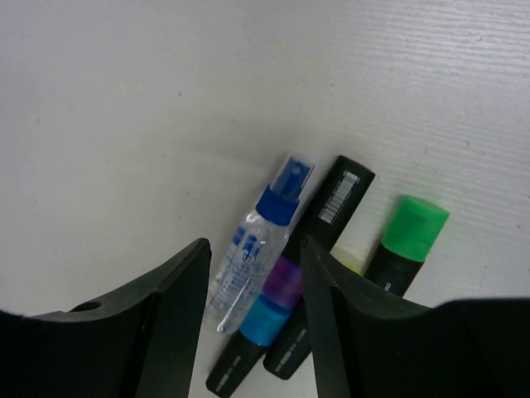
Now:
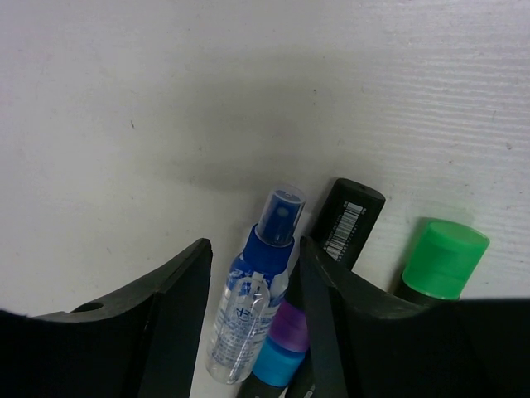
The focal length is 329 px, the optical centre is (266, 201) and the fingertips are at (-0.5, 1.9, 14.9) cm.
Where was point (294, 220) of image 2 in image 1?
[303, 181]
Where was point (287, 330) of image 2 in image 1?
[280, 285]
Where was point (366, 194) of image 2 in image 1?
[362, 167]
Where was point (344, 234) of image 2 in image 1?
[340, 198]
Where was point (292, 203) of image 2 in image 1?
[304, 165]
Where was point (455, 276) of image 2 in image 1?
[423, 242]
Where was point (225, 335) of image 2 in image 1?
[228, 279]
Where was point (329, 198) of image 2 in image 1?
[331, 171]
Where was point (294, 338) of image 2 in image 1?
[284, 293]
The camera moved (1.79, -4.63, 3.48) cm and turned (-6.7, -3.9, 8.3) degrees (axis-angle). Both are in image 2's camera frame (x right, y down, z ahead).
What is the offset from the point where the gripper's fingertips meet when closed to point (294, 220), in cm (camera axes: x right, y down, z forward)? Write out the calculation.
Match in image 1: (303, 181)
Lens distortion: small
With the camera's turn undone = (303, 181) rotated by (6.7, 3.9, -8.3) degrees = (320, 135)
Parallax in y = 135 - 220 = -85 px
Pixels from centre = 135 - 201 = -66 px
Depth = (focal length * move down - pixels from centre * move ahead) / parallax = (329 * (-4.63) - (-66) * 3.48) / (-85) = (-1523.27 - (-229.68)) / (-85) = -1293.59 / (-85) = 15.2 cm
Right of the camera = (x - centre x) * depth / focal length = (294 - 266) * 15.2 / 329 = 1.3 cm
Down from the camera = (y - centre y) * depth / focal length = (220 - 201) * 15.2 / 329 = 0.9 cm
From the fingertips = (right, down, depth) - fingertips = (1.3, 0.9, 15.2) - (-0.5, 1.9, 14.9) = (1.8, -1.0, 0.3) cm
Between the fingers? maybe
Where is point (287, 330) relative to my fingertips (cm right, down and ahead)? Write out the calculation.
Match in image 1: (280, 285)
Lens distortion: small
With the camera's turn undone = (280, 285) rotated by (6.7, 3.9, -8.3) degrees = (311, 241)
Parallax in y = 241 - 330 = -89 px
Pixels from centre = 241 - 201 = 40 px
Depth = (focal length * move down - pixels from centre * move ahead) / parallax = (329 * (-4.63) - 40 * 3.48) / (-89) = (-1523.27 - 139.2) / (-89) = -1662.47 / (-89) = 18.7 cm
Right of the camera = (x - centre x) * depth / focal length = (287 - 266) * 18.7 / 329 = 1.2 cm
Down from the camera = (y - centre y) * depth / focal length = (330 - 201) * 18.7 / 329 = 7.3 cm
From the fingertips = (right, down, depth) - fingertips = (1.2, 7.3, 18.7) - (-0.5, 1.9, 14.9) = (1.7, 5.4, 3.8) cm
Between the fingers? no
